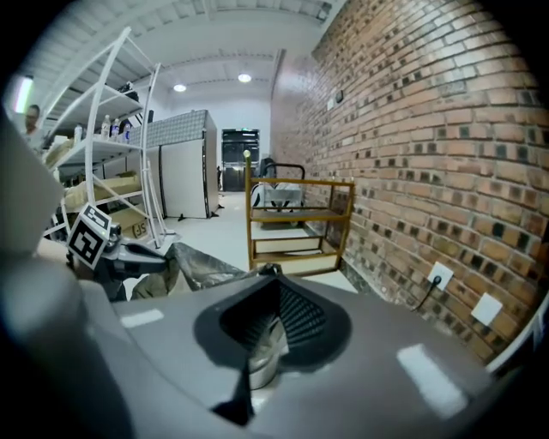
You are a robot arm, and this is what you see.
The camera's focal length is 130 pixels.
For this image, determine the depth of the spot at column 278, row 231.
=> 1671 mm or so.
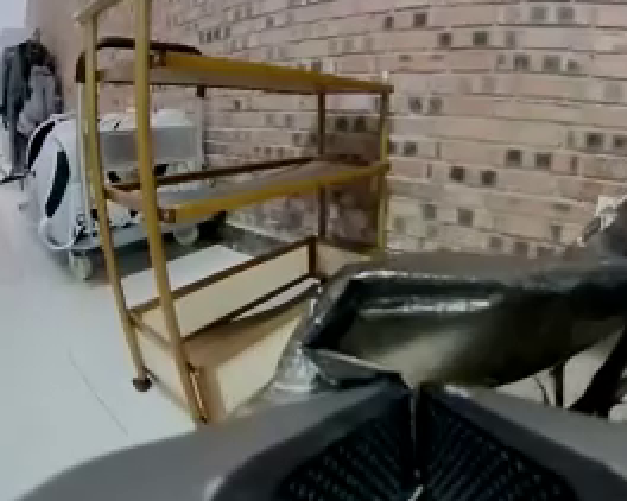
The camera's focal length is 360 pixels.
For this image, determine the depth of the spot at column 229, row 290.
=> 986 mm or so.
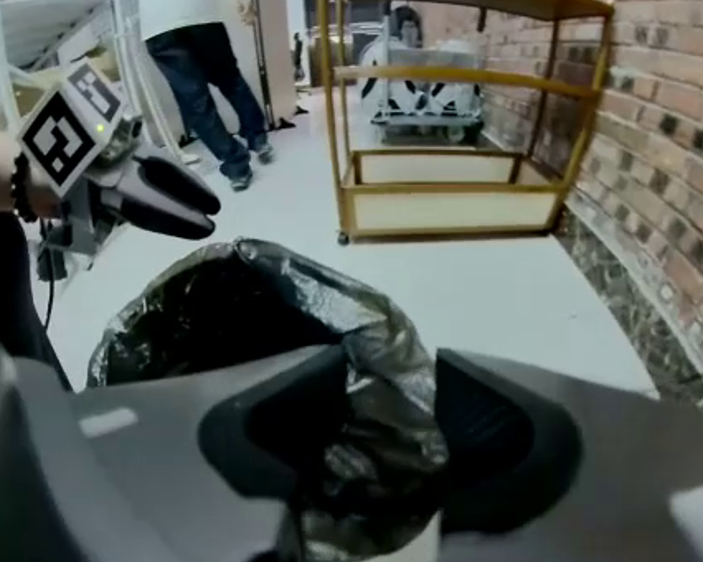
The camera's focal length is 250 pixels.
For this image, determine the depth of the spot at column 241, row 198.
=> 996 mm or so.
